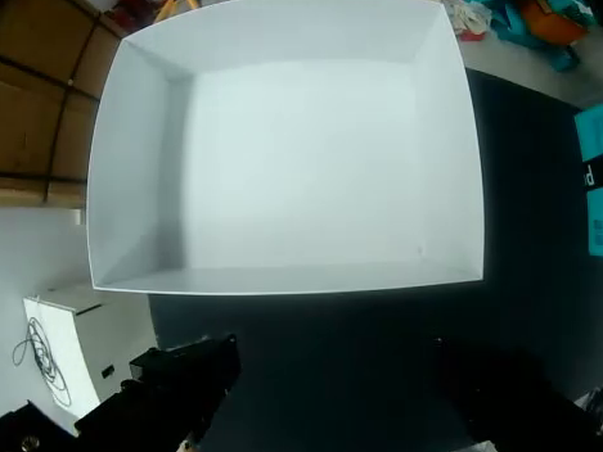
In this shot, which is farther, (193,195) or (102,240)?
(193,195)

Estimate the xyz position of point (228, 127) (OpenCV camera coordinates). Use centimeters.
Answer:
(-10.3, -13.5, 35.0)

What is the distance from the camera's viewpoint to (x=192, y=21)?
9.54 inches

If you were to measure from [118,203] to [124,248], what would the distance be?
0.055 m

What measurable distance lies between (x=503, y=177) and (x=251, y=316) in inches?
16.45

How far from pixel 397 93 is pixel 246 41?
0.220m

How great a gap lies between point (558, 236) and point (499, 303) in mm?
176

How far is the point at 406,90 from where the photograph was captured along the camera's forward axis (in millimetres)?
330

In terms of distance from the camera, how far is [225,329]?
351 millimetres

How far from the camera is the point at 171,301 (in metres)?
0.360

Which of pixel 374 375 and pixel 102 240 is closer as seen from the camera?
pixel 102 240

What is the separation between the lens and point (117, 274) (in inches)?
10.60

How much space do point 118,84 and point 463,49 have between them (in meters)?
0.515

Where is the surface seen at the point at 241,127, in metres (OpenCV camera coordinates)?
(-0.084, -0.133, 0.349)

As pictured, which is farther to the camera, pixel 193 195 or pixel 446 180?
pixel 193 195

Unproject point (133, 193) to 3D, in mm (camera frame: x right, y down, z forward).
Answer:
(-219, -43, 303)

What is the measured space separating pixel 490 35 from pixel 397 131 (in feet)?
1.052

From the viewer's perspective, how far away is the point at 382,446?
32.8cm

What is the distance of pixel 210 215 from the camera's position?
0.351 metres

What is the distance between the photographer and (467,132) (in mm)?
210

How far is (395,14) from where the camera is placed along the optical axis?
23.7cm
